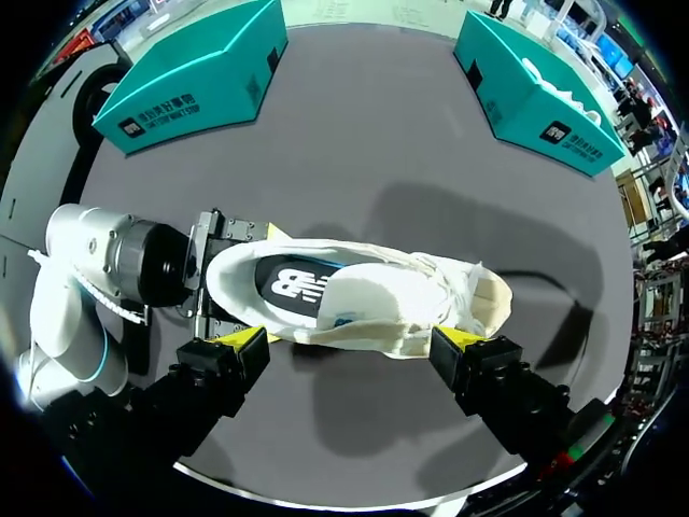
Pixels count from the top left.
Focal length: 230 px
[request] Please compare the spot at x=174, y=195 and the spot at x=379, y=402 and say which is nearer to the camera.
[reply] The spot at x=379, y=402
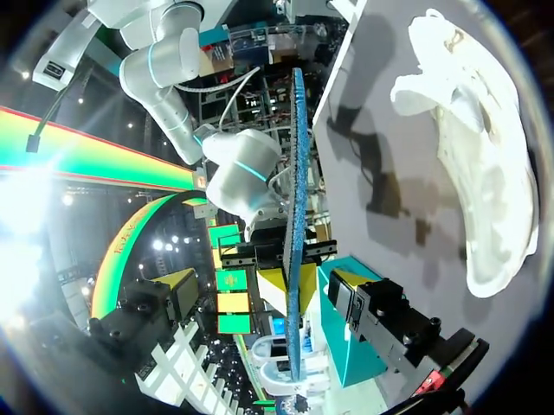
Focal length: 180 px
[request] Please compare the spot at x=273, y=335 and the spot at x=233, y=296 and say which is nearer to the camera.
[reply] The spot at x=273, y=335
